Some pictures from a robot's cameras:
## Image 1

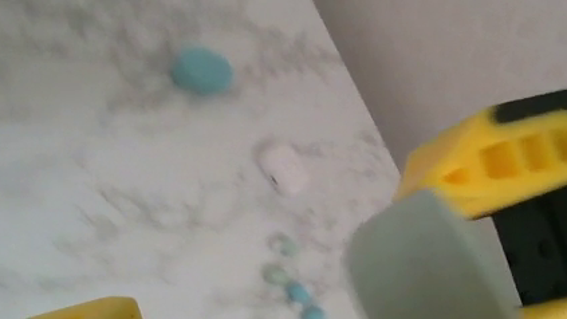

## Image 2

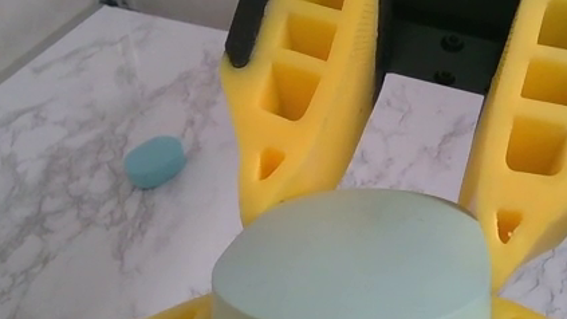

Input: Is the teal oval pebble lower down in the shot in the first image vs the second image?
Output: no
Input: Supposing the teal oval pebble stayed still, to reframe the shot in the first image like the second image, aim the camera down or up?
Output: up
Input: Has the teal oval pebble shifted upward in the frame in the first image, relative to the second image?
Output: yes
